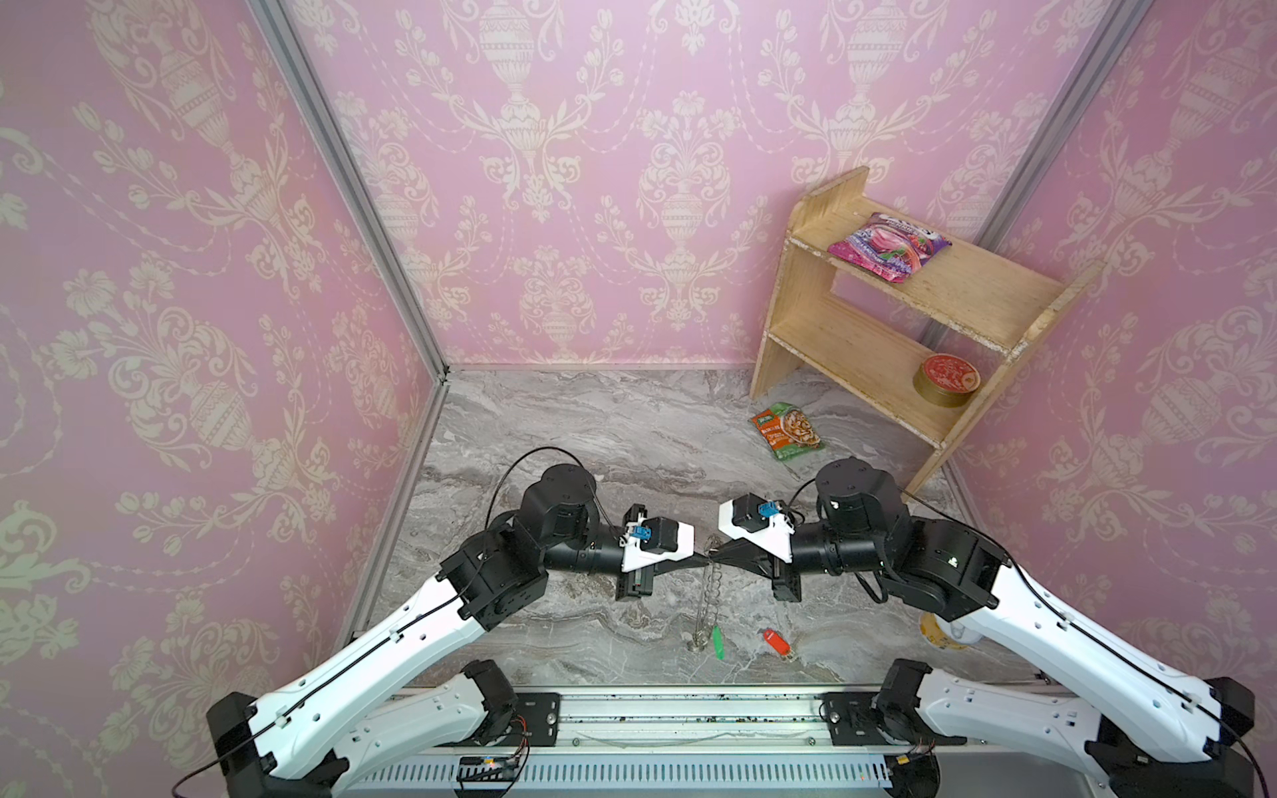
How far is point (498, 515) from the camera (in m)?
0.525
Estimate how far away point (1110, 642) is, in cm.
41.9
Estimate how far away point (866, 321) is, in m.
1.030
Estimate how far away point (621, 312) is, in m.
1.148
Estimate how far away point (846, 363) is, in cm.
94.9
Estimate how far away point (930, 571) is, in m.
0.448
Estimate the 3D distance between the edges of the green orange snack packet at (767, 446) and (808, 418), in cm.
12.7
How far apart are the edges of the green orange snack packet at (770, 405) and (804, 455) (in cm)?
14.4
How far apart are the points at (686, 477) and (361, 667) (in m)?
0.690
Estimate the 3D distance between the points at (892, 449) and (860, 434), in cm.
7.2
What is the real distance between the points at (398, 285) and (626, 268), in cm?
48.8
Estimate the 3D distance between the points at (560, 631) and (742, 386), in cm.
67.8
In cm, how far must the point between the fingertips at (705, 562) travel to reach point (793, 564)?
10.3
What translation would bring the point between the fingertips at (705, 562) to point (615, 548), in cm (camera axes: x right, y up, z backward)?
-10.3, 3.0, 5.0
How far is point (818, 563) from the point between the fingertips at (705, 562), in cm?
13.0
